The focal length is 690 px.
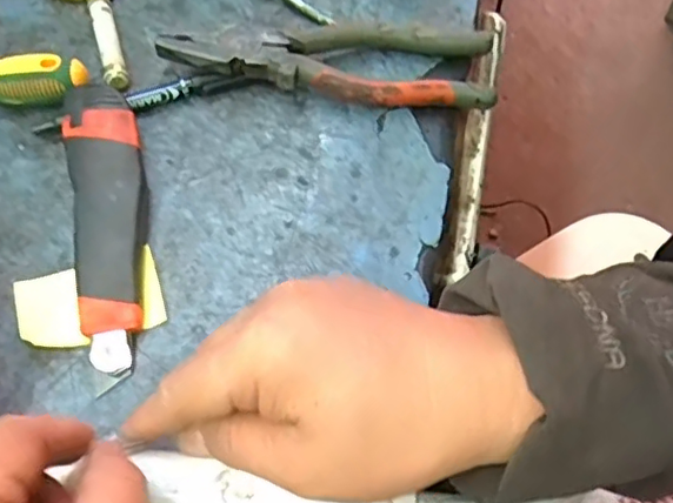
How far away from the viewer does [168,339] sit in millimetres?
340

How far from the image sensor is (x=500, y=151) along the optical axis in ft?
4.55

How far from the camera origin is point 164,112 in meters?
0.41

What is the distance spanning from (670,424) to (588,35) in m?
1.45

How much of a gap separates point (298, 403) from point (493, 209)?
1134 millimetres

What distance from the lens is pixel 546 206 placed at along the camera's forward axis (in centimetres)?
127.3

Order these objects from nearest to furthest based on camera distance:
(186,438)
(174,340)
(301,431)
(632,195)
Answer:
1. (301,431)
2. (186,438)
3. (174,340)
4. (632,195)

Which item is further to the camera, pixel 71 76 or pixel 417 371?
pixel 71 76

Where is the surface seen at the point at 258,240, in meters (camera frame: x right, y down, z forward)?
(-0.041, -0.006, 0.367)

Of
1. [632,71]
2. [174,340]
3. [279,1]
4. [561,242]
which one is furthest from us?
[632,71]

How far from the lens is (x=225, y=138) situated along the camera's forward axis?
39.9cm

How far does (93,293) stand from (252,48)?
16.8cm

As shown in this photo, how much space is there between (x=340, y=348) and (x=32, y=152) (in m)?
0.24

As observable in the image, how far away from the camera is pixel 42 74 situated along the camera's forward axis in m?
0.39

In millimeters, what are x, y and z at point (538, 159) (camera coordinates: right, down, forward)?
(393, -180, 1353)

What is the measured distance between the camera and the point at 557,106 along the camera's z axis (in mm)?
1420

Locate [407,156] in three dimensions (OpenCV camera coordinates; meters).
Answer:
(0.040, -0.053, 0.391)

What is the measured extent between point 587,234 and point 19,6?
0.75 metres

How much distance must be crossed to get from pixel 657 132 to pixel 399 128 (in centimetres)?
119.3

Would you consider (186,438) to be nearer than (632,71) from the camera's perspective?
Yes

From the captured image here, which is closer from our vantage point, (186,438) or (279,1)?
(186,438)

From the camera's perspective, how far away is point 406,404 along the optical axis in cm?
24.4

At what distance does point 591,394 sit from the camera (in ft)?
0.77
